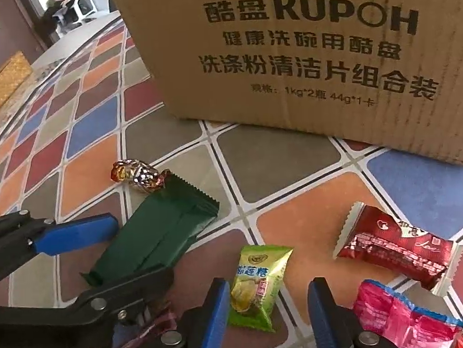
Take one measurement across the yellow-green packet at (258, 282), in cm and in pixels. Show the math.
True size ≈ 4.0 cm
Edge pixels: (249, 326), (267, 245)
Size in the image = √((267 - 249)² + (326 - 245)²) = 83 px
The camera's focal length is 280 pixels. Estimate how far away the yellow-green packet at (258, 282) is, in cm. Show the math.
Distance = focal length × true size / size in the image = 280 × 4.0 / 83 = 13.5 cm
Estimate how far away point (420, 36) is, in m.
0.09
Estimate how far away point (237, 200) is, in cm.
16.4
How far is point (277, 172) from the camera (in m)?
0.17
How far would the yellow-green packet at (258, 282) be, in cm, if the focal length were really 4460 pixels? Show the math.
Distance = focal length × true size / size in the image = 4460 × 4.0 / 83 = 214.9 cm
